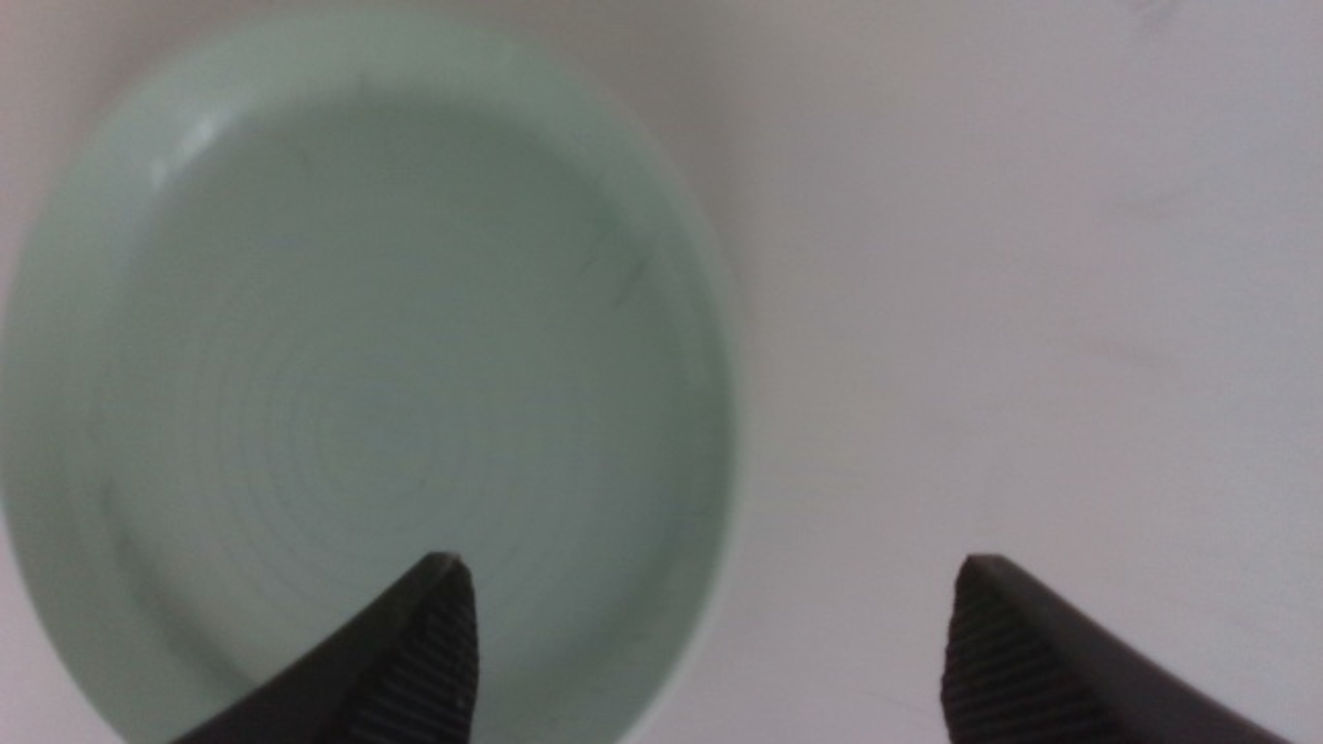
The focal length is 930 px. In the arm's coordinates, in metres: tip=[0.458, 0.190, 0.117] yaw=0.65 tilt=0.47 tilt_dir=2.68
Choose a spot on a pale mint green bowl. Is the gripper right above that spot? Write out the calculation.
Pale mint green bowl: pixel (371, 393)
Going straight down, the gripper lands at: (780, 548)
Offset right in the picture: about -0.095 m
Offset up in the picture: about 0.035 m
Picture right, in the arm's axes = (cos(yaw), sin(yaw)) = (cos(0.65), sin(0.65)) = (0.796, 0.605)
Picture up, in the arm's axes = (-sin(yaw), cos(yaw)) = (-0.605, 0.796)
Move = offset right * picture right + offset up * picture up = -0.095 * (0.796, 0.605) + 0.035 * (-0.605, 0.796) = (-0.097, -0.030) m
Target = tip + move = (0.458, 0.190) + (-0.097, -0.030) = (0.361, 0.160) m
Length of the move = sqrt((-0.097)^2 + (-0.030)^2) = 0.102 m
Lined up (within 0.02 m)? 0.102 >= 0.02, so no
